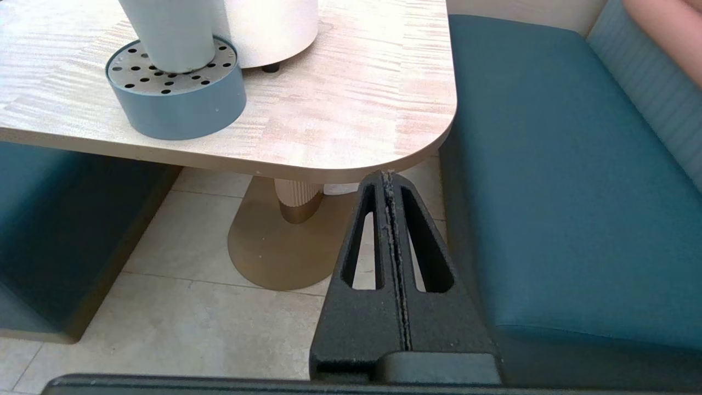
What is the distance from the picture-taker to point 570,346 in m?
0.57

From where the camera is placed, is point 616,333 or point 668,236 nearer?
point 616,333

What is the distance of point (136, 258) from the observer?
39.96 inches

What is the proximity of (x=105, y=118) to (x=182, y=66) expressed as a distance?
0.10 m

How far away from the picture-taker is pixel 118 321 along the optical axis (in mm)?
898

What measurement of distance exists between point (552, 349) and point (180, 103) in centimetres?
65.2

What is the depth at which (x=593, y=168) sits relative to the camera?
0.77 meters

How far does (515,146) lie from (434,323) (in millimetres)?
831

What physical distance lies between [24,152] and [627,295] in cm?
114.8

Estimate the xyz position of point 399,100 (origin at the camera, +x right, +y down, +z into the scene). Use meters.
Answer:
(0.049, -0.105, 0.368)

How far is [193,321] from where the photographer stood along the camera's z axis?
35.43 inches

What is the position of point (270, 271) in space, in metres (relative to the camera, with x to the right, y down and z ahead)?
(-0.232, 0.203, 0.989)

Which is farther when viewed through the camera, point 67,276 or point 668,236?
point 67,276

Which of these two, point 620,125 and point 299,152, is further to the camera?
point 620,125

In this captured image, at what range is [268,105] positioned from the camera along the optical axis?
37.4 centimetres

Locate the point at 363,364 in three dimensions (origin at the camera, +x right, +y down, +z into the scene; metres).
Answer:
(0.002, 0.031, 0.066)

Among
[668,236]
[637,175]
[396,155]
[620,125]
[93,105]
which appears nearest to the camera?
[396,155]

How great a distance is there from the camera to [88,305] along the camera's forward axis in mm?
863

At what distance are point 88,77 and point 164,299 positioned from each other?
2.334 feet

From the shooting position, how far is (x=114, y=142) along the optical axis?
32.6 cm

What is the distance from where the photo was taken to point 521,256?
2.024 feet

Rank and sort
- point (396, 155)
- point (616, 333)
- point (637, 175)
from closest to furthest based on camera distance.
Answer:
point (396, 155) < point (616, 333) < point (637, 175)

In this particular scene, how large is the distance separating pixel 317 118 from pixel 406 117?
9.0 cm
